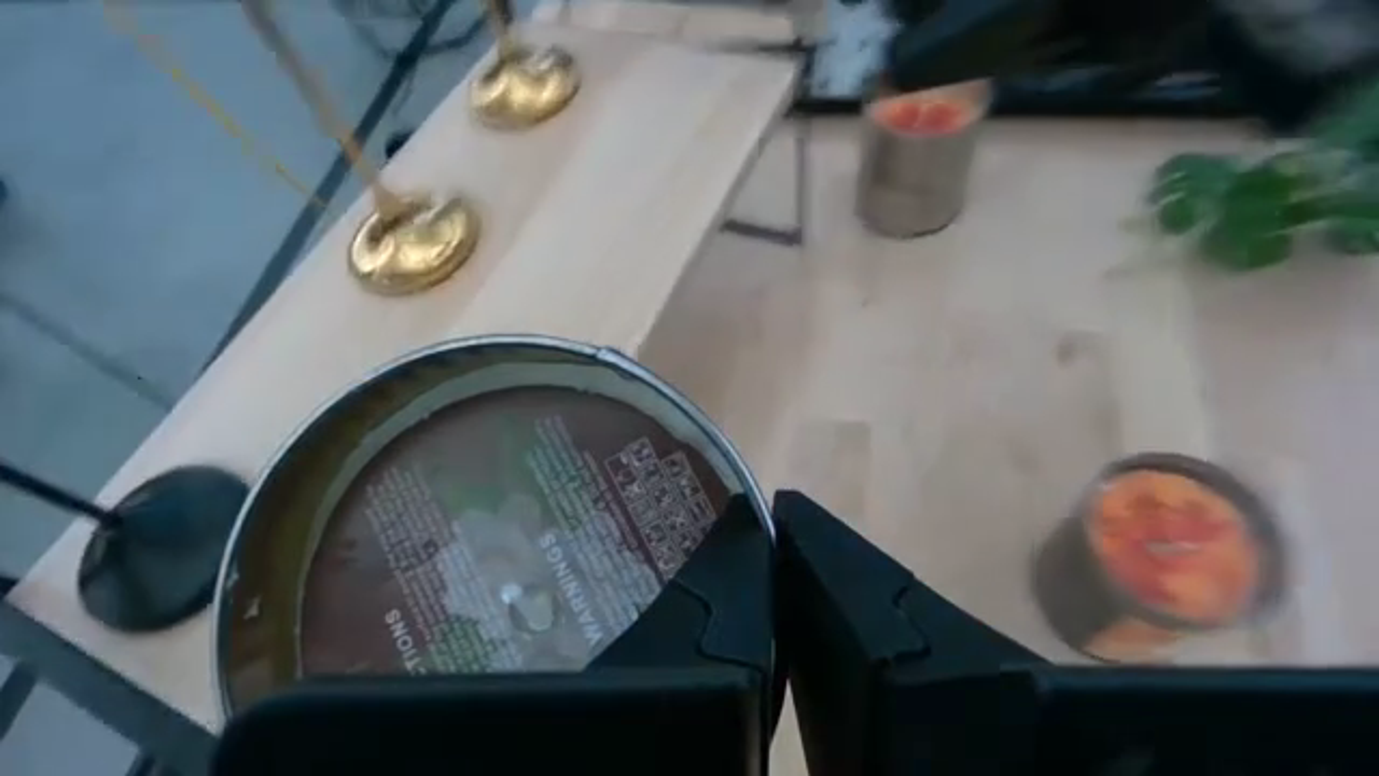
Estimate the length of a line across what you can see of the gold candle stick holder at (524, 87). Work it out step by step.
Physical size ≈ 5.6 cm
Edge pixels: (490, 63), (579, 79)
Apparent size = √((579 − 490)² + (79 − 63)²) = 90 px
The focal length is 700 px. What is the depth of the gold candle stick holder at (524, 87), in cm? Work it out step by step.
Depth = focal length × physical size / apparent size = 700 × 5.6 / 90 = 43.6 cm
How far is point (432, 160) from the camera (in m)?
0.404
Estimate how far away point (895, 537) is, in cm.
40.0
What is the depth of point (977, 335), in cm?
46.2
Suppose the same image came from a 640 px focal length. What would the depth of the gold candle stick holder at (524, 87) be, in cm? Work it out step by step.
Depth = focal length × physical size / apparent size = 640 × 5.6 / 90 = 39.8 cm
